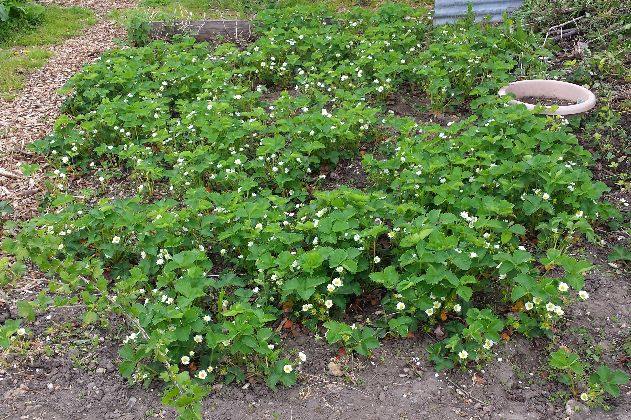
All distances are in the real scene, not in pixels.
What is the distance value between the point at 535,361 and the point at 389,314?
0.81m

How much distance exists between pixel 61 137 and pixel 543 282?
14.1 ft

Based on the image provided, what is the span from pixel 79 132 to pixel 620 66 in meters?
5.46

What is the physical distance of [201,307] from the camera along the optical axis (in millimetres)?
2908

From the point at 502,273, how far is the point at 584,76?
334cm

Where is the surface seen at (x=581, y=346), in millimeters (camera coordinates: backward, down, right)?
(-2545, 755, 1473)

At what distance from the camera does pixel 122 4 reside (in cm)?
884

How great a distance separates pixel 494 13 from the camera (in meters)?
6.31

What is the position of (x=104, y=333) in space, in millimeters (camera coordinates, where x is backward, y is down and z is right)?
(-2781, 746, -1278)

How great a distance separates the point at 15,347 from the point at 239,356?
1.29 m

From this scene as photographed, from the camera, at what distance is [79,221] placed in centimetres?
318

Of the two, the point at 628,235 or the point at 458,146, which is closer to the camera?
the point at 628,235

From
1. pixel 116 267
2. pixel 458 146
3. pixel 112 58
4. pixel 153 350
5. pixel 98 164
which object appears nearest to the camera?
pixel 153 350

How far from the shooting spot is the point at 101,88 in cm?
523

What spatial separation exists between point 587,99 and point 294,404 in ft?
12.8

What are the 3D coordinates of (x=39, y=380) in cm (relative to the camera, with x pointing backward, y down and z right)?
(-249, 93, -150)

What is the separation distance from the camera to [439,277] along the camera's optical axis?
2.47 metres

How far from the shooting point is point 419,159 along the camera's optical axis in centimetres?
351

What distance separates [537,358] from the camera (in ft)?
8.25

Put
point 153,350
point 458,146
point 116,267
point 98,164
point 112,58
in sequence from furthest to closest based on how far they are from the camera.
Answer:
point 112,58
point 98,164
point 458,146
point 116,267
point 153,350

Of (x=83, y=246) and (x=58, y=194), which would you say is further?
(x=58, y=194)

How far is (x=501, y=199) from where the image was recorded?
326 cm

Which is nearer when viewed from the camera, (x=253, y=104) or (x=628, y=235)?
(x=628, y=235)
